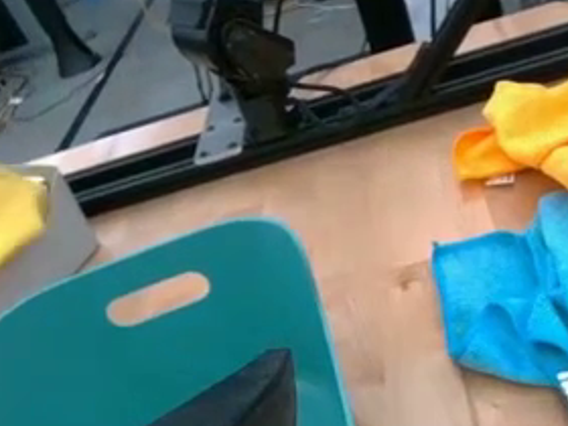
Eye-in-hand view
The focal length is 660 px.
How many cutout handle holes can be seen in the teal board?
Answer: One
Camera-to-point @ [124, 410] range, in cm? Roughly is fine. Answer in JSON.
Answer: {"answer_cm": 42}
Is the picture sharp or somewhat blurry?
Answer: Somewhat blurry
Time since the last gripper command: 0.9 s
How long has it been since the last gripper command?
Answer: It has been 0.9 s since the last gripper command.
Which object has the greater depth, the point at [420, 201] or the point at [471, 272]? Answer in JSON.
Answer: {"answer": "point at [420, 201]"}
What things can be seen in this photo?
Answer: Teal board, cloths, grey box, black frame, wooden surface
